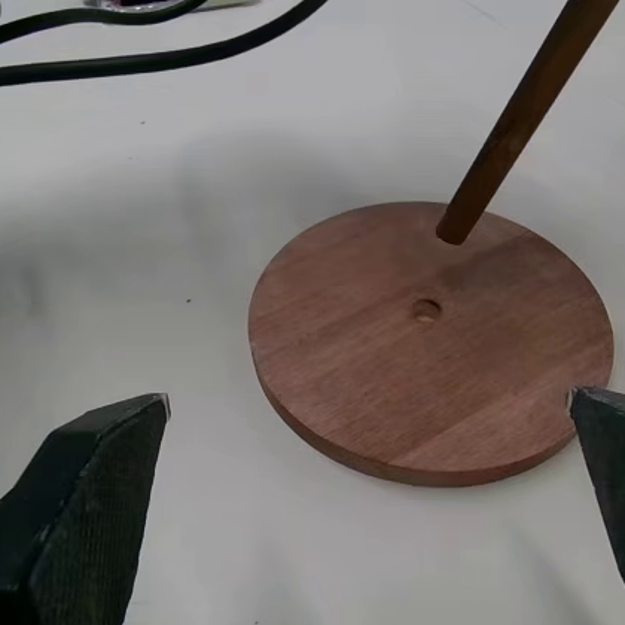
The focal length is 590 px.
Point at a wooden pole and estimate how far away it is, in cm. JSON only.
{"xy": [514, 137], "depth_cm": 18.4}
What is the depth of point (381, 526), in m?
0.190
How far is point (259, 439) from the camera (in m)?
0.212
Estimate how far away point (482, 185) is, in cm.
19.8
